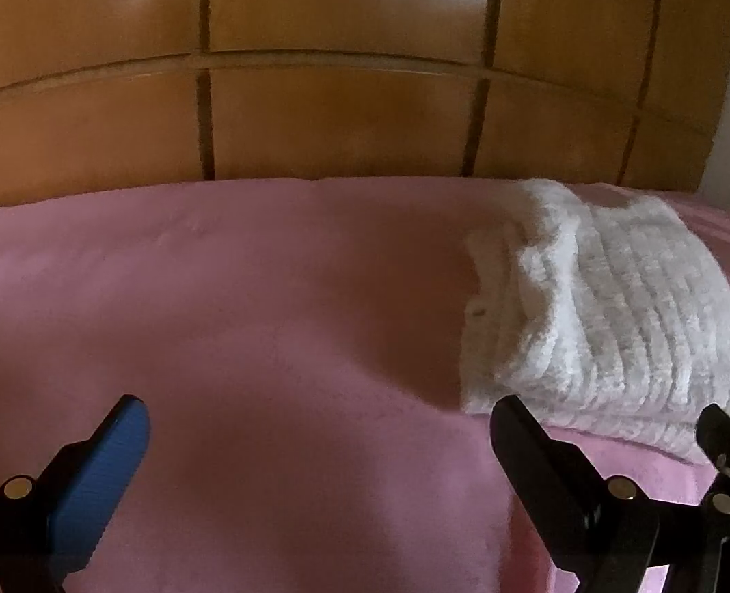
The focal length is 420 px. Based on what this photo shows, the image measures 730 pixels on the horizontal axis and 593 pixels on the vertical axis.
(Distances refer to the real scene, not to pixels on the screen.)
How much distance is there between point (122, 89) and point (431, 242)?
15.46 inches

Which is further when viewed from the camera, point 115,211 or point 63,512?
point 115,211

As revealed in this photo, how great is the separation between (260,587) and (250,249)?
0.268m

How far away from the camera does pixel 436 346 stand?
0.278 metres

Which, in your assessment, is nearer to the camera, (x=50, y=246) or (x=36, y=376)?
(x=36, y=376)

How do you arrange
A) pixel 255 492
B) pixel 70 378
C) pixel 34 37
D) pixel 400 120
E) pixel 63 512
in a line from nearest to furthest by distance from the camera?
pixel 63 512 → pixel 255 492 → pixel 70 378 → pixel 34 37 → pixel 400 120

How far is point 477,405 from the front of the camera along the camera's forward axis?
218 millimetres

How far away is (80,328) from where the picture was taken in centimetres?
25.3

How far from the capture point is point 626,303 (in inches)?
8.43

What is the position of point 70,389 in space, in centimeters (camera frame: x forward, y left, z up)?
(21.2, 18.3, -6.1)

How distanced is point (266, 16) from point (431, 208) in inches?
11.65

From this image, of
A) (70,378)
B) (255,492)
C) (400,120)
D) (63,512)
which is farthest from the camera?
(400,120)

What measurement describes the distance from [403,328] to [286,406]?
0.337 feet

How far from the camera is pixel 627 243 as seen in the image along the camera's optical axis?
10.02 inches

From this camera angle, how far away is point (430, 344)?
27.9 centimetres

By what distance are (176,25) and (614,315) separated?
19.42 inches

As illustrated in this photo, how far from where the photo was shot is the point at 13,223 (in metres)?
0.361

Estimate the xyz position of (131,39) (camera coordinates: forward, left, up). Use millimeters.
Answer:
(352, 255, 292)

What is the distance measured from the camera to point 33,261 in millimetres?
312

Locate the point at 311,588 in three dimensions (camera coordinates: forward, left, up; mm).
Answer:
(147, 19, -125)

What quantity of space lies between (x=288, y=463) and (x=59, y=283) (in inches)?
10.27

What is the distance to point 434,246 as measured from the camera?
1.281ft

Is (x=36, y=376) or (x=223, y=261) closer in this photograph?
(x=36, y=376)
